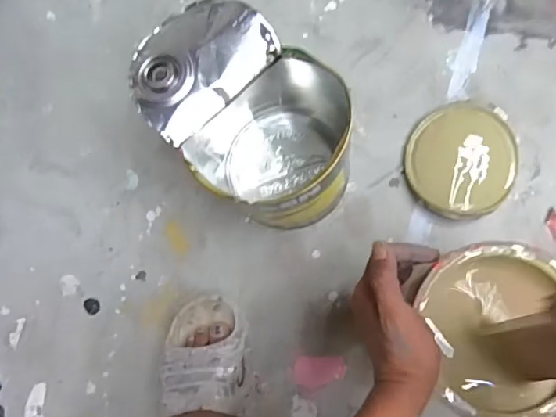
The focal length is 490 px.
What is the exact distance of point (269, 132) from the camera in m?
0.67

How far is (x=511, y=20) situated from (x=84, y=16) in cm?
61.4

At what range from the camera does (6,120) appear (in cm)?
71.8

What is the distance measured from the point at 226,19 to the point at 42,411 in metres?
0.56

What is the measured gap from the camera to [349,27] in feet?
2.29

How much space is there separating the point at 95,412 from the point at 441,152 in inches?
22.59

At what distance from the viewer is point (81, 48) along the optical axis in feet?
2.39

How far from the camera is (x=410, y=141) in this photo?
25.79 inches

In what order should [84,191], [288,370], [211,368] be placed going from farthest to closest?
[84,191]
[288,370]
[211,368]

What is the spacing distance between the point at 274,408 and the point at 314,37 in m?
0.51

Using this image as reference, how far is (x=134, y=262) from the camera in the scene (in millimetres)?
691

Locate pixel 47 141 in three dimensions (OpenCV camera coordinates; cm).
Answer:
(-32.2, -9.5, 71.8)

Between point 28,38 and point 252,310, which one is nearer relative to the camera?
point 252,310

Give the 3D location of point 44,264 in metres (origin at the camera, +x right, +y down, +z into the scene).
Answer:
(-0.319, 0.078, 0.703)

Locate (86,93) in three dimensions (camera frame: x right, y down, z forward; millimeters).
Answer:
(-269, -163, 719)

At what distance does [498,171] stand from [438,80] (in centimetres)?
15.0

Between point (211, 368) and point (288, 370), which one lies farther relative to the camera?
point (288, 370)

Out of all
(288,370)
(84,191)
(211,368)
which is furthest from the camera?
(84,191)

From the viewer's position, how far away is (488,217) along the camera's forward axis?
2.096 feet

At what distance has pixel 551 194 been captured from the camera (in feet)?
2.06

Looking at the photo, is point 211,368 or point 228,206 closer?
point 211,368

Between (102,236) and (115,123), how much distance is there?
0.526ft

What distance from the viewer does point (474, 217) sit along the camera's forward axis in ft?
2.01
